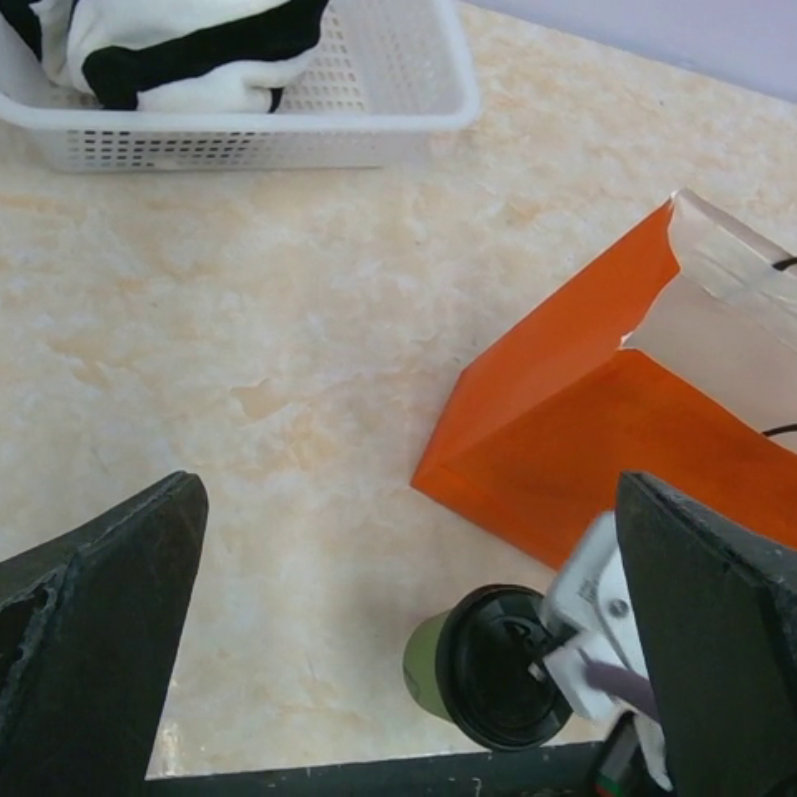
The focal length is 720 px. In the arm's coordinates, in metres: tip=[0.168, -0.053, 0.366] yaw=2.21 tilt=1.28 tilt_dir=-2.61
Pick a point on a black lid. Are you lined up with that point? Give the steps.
Black lid: at (507, 706)
Spot straight below the gripper: (212, 629)
Error right in the picture ≈ 0.148 m
Error up in the picture ≈ -0.044 m
Picture right, in the arm's axes = (cos(yaw), sin(yaw)) = (cos(2.21), sin(2.21)) = (-0.597, 0.803)
Picture up, in the arm's axes = (-sin(yaw), cos(yaw)) = (-0.803, -0.597)
Move = error right × picture right + error up × picture up = 0.148 × (-0.597, 0.803) + (-0.044) × (-0.803, -0.597) = (-0.053, 0.145) m
New position = tip + move = (0.168, -0.053) + (-0.053, 0.145) = (0.115, 0.092) m
Length of the move = √((-0.053)² + 0.145²) = 0.154 m
Lined up (within 0.02 m)? 0.154 ≥ 0.02, so no
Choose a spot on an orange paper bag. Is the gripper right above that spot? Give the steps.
Orange paper bag: at (693, 349)
Spot straight below the gripper: (212, 629)
Error right in the picture ≈ 0.245 m
Error up in the picture ≈ 0.155 m
Picture right, in the arm's axes = (cos(yaw), sin(yaw)) = (cos(2.21), sin(2.21)) = (-0.597, 0.803)
Picture up, in the arm's axes = (-sin(yaw), cos(yaw)) = (-0.803, -0.597)
Move = error right × picture right + error up × picture up = 0.245 × (-0.597, 0.803) + 0.155 × (-0.803, -0.597) = (-0.271, 0.104) m
New position = tip + move = (0.168, -0.053) + (-0.271, 0.104) = (-0.103, 0.051) m
Length of the move = √((-0.271)² + 0.104²) = 0.290 m
Lined up (within 0.02 m)? 0.290 ≥ 0.02, so no
